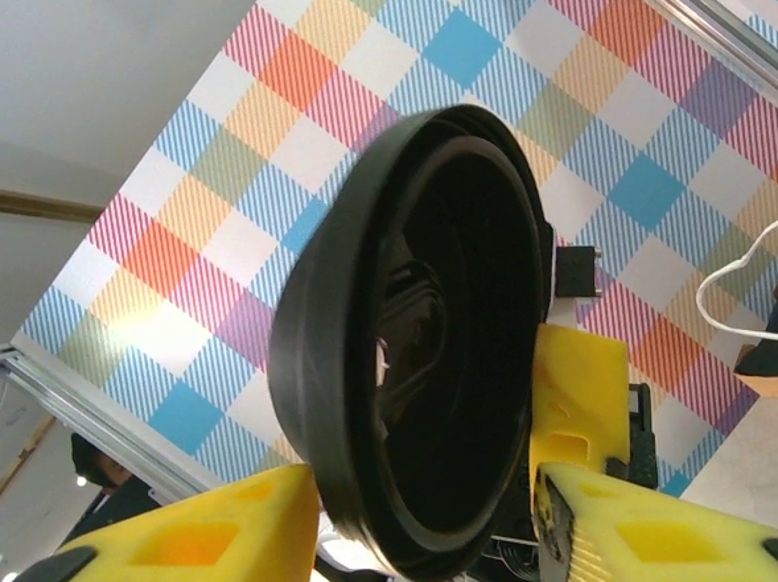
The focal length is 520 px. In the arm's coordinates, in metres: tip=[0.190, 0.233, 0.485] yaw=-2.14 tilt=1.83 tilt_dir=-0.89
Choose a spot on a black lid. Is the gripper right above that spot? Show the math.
Black lid: pixel (424, 277)
Where the gripper would land: (458, 515)
Error right in the image ≈ 0.030 m (measured in the arm's xy plane; from this camera angle, the point appears left of the landing spot)
Error up in the image ≈ 0.030 m
Image right, in the arm's axes = (cos(yaw), sin(yaw)) = (cos(-2.14), sin(-2.14)) = (-0.539, -0.842)
Image up, in the arm's axes = (-sin(yaw), cos(yaw)) = (0.842, -0.539)
Move = error right × image right + error up × image up = 0.030 × (-0.539, -0.842) + 0.030 × (0.842, -0.539) = (0.009, -0.041) m
New position = tip + move = (0.190, 0.233) + (0.009, -0.041) = (0.199, 0.192) m
Length of the move = √(0.009² + (-0.041)²) = 0.042 m
Lined up (within 0.02 m)? 0.042 ≥ 0.02, so no
